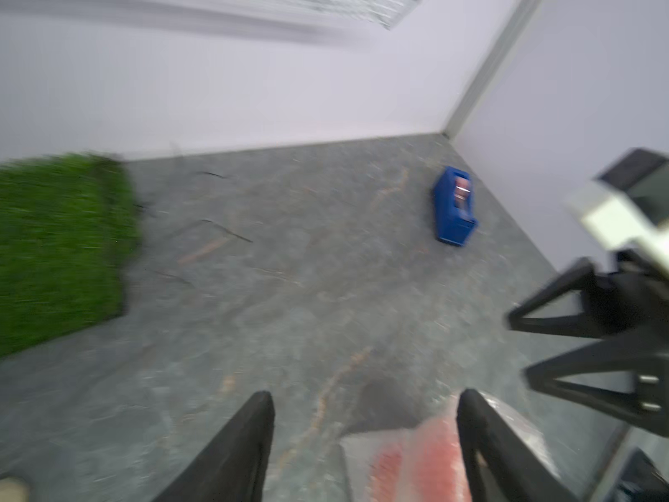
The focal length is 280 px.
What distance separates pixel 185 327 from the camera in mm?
368

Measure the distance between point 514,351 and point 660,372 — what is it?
0.373m

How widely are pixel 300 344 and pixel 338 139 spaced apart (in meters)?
0.454

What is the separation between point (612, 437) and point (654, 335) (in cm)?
46.8

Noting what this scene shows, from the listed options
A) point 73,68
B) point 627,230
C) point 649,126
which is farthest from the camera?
point 649,126

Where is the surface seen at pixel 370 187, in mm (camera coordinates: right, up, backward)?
(79, 128, -594)

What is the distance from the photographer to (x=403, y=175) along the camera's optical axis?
64.6 cm

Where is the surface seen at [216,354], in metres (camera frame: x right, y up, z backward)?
(-0.142, -0.118, -0.360)

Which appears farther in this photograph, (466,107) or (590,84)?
(466,107)

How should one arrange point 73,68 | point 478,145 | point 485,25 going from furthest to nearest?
point 478,145
point 485,25
point 73,68

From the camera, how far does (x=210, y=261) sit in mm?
422

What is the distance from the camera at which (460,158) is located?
2.513ft

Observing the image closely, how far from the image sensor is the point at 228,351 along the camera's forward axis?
364 mm

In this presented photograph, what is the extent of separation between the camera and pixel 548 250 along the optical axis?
64.5 centimetres

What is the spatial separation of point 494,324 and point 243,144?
22.45 inches

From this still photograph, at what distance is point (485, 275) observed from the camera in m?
0.544

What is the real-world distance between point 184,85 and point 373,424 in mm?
540

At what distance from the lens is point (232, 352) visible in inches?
14.38

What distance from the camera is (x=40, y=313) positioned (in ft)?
1.077

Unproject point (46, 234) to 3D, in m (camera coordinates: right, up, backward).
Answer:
(-0.324, 0.018, -0.347)

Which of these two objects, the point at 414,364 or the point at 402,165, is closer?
the point at 414,364

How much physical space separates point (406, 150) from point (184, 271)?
55.8 centimetres
